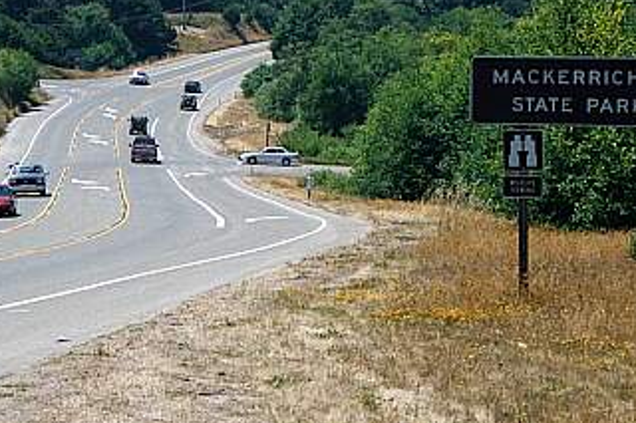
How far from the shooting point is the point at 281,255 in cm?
3669

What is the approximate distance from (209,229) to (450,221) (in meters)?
8.12

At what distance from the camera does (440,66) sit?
218 feet

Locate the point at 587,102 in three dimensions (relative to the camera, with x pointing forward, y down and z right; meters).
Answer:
(21.57, -1.56, 3.85)

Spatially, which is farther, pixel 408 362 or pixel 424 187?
pixel 424 187

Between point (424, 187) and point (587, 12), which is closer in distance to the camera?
point (587, 12)

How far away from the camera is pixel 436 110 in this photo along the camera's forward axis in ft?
213

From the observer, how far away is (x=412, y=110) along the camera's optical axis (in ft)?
215

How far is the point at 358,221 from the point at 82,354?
3610 cm

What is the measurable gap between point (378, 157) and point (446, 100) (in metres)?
6.04

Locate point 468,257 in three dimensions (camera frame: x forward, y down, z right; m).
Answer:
(29.80, 0.90, 2.95)

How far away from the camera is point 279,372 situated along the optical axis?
15537 mm

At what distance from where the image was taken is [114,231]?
4731 cm

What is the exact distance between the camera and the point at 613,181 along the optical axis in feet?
144

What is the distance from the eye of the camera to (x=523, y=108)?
856 inches

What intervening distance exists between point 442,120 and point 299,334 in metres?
46.5

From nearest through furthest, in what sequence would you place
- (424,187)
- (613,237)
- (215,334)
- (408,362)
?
(408,362) → (215,334) → (613,237) → (424,187)

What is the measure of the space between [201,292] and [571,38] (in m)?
21.7

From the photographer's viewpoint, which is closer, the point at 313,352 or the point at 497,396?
the point at 497,396

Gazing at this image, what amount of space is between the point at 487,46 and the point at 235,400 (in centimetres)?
5041

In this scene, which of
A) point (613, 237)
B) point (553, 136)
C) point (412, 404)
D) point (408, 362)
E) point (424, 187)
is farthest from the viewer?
point (424, 187)

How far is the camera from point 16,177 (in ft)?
229

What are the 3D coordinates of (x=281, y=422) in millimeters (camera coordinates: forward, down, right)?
(12592, 1746, -305)
